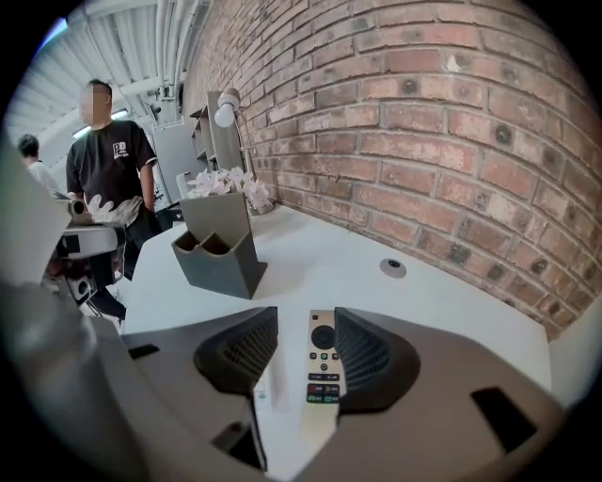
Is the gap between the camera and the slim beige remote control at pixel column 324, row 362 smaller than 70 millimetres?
no
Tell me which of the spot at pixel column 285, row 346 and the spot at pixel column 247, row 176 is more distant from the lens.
spot at pixel column 247, row 176
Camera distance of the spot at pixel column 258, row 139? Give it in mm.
528
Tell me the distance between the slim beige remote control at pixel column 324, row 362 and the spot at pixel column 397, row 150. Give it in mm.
370
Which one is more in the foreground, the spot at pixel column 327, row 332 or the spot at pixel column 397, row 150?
spot at pixel column 327, row 332
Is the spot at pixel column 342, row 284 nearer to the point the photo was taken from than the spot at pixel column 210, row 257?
no
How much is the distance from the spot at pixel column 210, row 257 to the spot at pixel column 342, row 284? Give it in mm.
233
